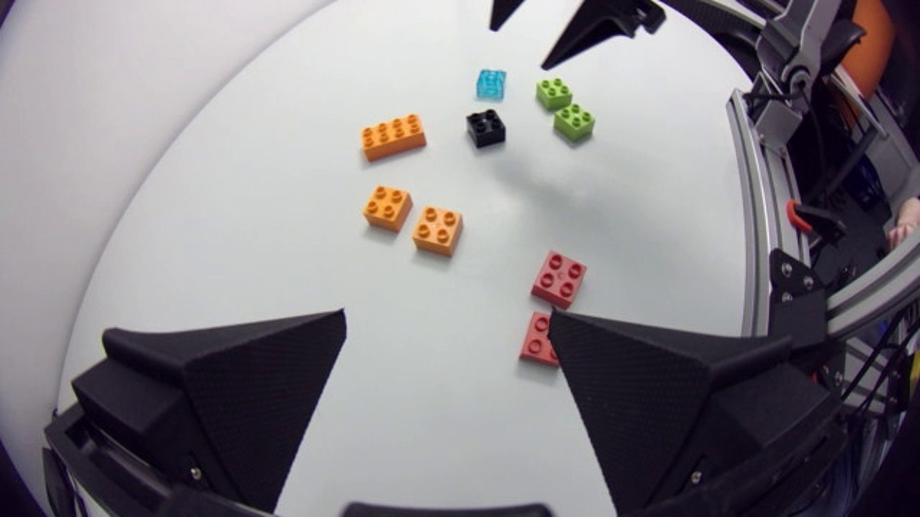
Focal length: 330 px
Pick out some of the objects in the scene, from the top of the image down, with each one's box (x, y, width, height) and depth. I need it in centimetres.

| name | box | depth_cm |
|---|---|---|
| translucent blue toy brick | [476, 69, 30, 32] | 34.3 |
| green toy brick | [536, 78, 36, 33] | 32.0 |
| green toy brick | [553, 103, 42, 38] | 29.3 |
| black toy brick | [467, 109, 39, 39] | 30.4 |
| orange toy brick | [361, 115, 66, 46] | 31.1 |
| orange toy brick | [364, 185, 49, 48] | 27.0 |
| orange toy brick | [413, 207, 50, 49] | 25.3 |
| red toy brick | [530, 251, 56, 58] | 22.3 |
| orange toy brick | [519, 312, 40, 54] | 20.2 |

